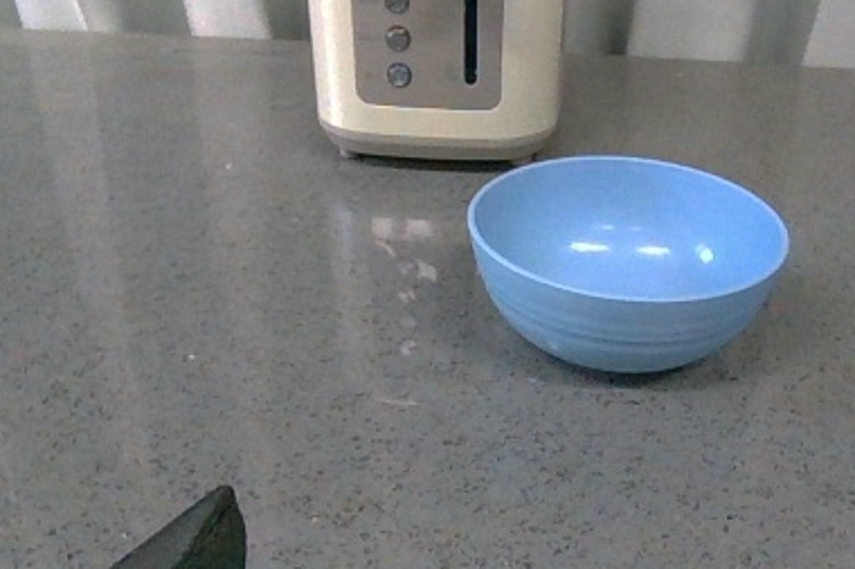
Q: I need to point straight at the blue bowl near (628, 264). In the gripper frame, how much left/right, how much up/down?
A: 1.7 in to the right / 4.8 in down
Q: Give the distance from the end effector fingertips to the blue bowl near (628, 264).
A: 13.7 in
